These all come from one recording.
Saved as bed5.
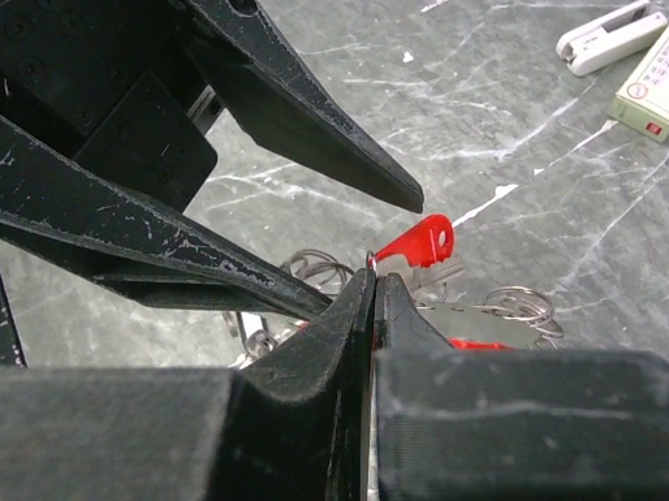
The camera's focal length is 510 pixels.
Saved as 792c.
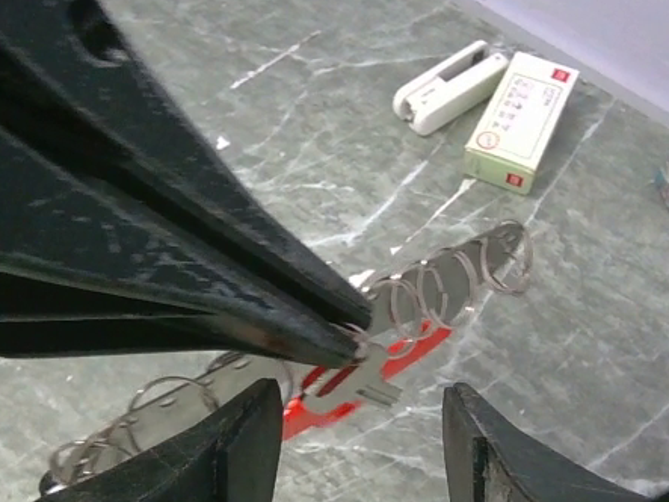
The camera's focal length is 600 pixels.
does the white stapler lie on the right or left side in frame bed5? right
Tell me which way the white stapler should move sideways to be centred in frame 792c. left
